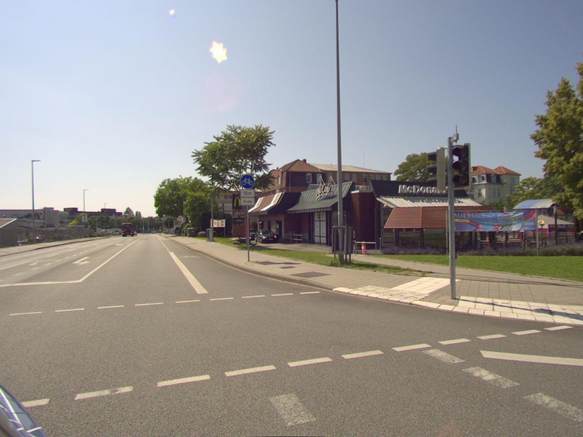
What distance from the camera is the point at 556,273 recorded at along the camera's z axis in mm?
9551

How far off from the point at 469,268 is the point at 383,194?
17560mm

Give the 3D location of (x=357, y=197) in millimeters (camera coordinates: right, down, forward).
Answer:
(5226, -1644, 28627)

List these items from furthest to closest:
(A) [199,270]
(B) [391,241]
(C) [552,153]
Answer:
(B) [391,241] > (C) [552,153] > (A) [199,270]

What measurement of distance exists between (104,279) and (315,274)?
5980mm

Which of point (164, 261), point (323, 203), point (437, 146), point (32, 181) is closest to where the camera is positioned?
point (437, 146)

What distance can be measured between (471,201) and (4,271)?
30.9 meters

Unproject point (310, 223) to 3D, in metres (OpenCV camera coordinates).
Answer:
(1.95, 0.47, 37.80)

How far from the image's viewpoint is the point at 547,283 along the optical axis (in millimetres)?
8298

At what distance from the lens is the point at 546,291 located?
7645mm

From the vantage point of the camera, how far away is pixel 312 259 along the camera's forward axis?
46.1 ft

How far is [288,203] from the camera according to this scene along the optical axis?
39521mm

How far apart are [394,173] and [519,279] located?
6332 cm

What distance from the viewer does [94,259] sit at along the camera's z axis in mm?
17805

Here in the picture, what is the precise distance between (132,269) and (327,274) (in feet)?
24.3

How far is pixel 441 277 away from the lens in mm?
9337

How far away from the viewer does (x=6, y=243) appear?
33.7m

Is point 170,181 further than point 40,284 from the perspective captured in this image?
Yes

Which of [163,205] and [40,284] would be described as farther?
[163,205]

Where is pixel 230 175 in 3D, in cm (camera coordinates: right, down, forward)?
(-419, -286, 2506)

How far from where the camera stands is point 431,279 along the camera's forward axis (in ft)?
29.6

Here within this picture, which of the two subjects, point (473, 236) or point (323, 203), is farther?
point (323, 203)

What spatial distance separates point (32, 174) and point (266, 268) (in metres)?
40.7
